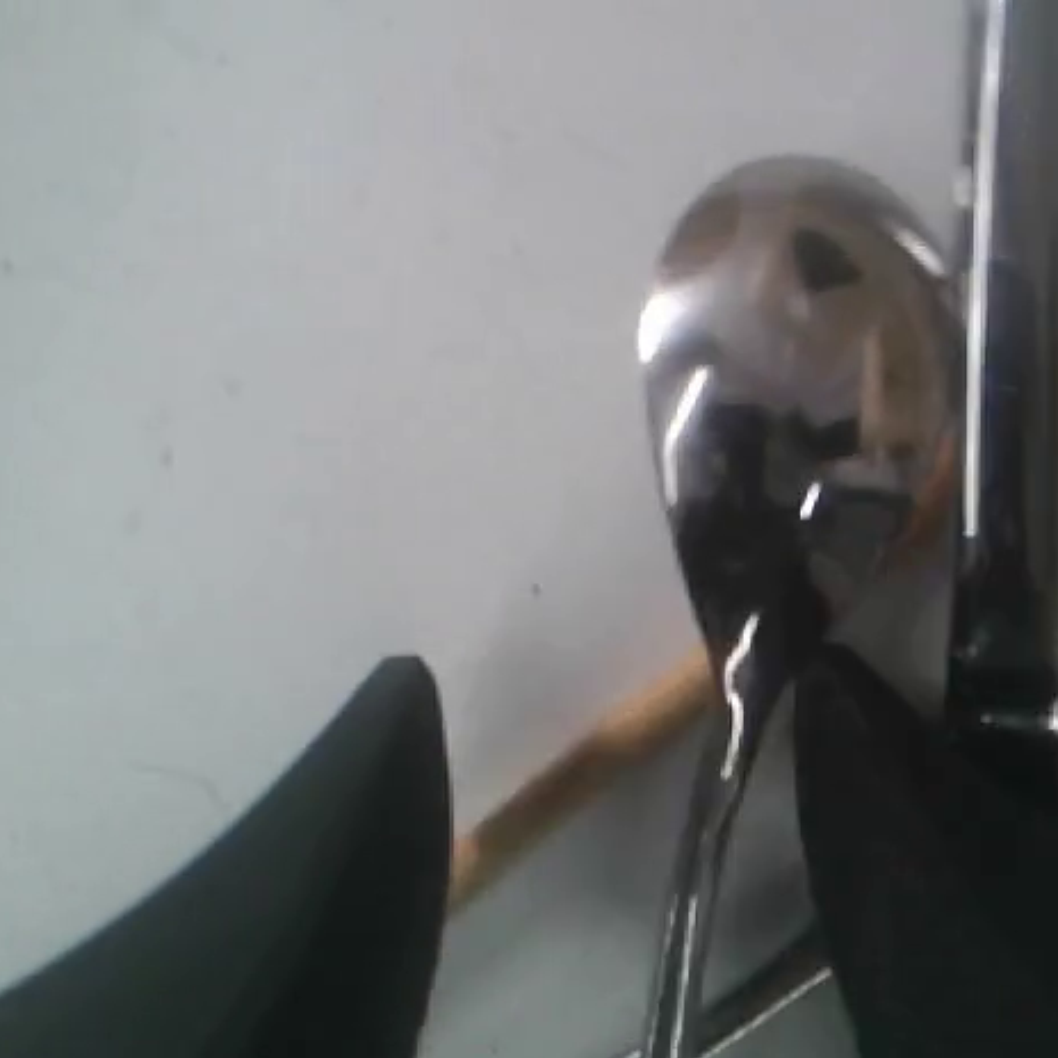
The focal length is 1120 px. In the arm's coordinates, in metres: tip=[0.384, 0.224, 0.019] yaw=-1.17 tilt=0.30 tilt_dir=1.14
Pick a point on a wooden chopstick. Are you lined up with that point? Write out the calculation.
Wooden chopstick: at (598, 764)
Spot straight below the gripper: (605, 763)
Gap right in the image ≈ 0.000 m
Gap up in the image ≈ 0.000 m
Image right, in the arm's axes = (cos(yaw), sin(yaw)) = (cos(-1.17), sin(-1.17)) = (0.390, -0.921)
Image up, in the arm's axes = (-sin(yaw), cos(yaw)) = (0.921, 0.390)
Move = gap right * image right + gap up * image up = 0.000 * (0.390, -0.921) + 0.000 * (0.921, 0.390) = (0.000, 0.000) m
Target = tip + move = (0.384, 0.224) + (0.000, 0.000) = (0.384, 0.224) m
Length of the move = sqrt(0.000^2 + 0.000^2) = 0.000 m
Lined up (within 0.02 m)? 0.000 < 0.02, so yes
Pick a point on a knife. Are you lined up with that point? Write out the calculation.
Knife: at (1008, 343)
Spot straight below the gripper: (605, 763)
Gap right in the image ≈ 0.040 m
Gap up in the image ≈ 0.049 m
Image right, in the arm's axes = (cos(yaw), sin(yaw)) = (cos(-1.17), sin(-1.17)) = (0.390, -0.921)
Image up, in the arm's axes = (-sin(yaw), cos(yaw)) = (0.921, 0.390)
Move = gap right * image right + gap up * image up = 0.040 * (0.390, -0.921) + 0.049 * (0.921, 0.390) = (0.061, -0.018) m
Target = tip + move = (0.384, 0.224) + (0.061, -0.018) = (0.445, 0.206) m
Length of the move = sqrt(0.061^2 + (-0.018)^2) = 0.064 m
Lined up (within 0.02 m)? 0.064 >= 0.02, so no
